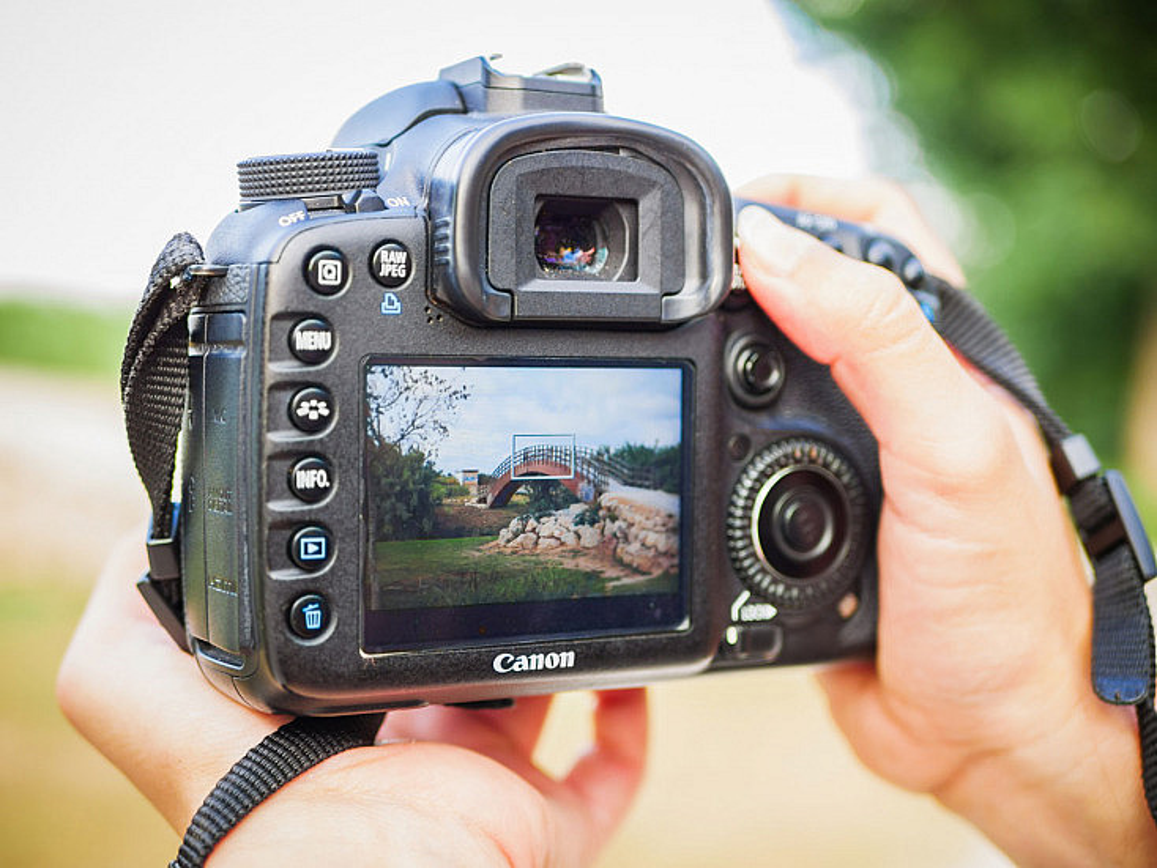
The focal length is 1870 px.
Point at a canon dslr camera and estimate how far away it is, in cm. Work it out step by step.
Location: (509, 418)
Edges: (194, 367), (875, 474)
Apparent size = sqrt((875 - 194)**2 + (474 - 367)**2) = 689 px
Real size ~ 13.2 cm
Distance from the camera = focal length * real size / apparent size = 1870 * 13.2 / 689 = 35.8 cm
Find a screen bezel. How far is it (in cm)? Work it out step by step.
Location: (536, 610)
Edges: (363, 651), (691, 459)
Apparent size = sqrt((691 - 363)**2 + (651 - 459)**2) = 380 px
Real size ~ 7.4 cm
Distance from the camera = focal length * real size / apparent size = 1870 * 7.4 / 380 = 36.4 cm
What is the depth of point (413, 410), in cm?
34.9
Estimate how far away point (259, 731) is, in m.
0.364
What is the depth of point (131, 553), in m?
0.416
